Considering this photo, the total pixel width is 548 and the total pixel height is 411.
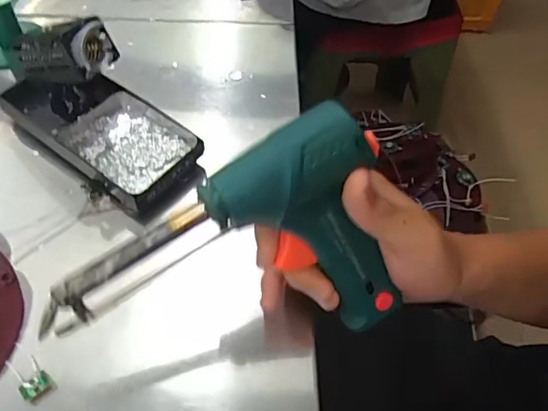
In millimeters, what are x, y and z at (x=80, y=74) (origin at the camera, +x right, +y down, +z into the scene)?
(-128, -86, 323)

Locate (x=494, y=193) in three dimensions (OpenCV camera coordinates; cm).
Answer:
(88.8, -5.0, 207.8)

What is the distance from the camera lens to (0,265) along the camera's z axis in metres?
0.33

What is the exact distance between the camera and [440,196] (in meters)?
0.80

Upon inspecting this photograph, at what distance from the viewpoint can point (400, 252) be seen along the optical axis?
0.909 feet

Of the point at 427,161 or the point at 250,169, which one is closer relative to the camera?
the point at 250,169

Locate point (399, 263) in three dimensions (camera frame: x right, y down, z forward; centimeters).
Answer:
(6.9, 3.2, 28.5)

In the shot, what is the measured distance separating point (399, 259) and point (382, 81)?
4.255 feet

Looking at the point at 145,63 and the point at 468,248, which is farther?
the point at 145,63

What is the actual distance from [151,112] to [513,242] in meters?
0.29

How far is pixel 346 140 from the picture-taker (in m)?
0.25

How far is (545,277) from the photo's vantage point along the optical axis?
34.8 cm

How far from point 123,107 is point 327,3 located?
1.870ft

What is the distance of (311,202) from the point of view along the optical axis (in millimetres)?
261

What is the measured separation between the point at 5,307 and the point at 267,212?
0.19 meters

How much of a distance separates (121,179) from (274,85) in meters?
0.27

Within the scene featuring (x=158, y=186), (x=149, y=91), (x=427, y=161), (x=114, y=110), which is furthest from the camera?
(x=427, y=161)

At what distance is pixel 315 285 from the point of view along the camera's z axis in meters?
0.29

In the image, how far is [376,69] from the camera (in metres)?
1.40

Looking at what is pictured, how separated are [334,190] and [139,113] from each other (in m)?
0.22

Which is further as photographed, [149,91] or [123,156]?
[149,91]

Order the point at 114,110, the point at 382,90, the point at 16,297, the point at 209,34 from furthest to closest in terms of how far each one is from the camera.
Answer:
the point at 382,90 > the point at 209,34 > the point at 114,110 > the point at 16,297

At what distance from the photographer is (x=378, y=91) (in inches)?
62.24
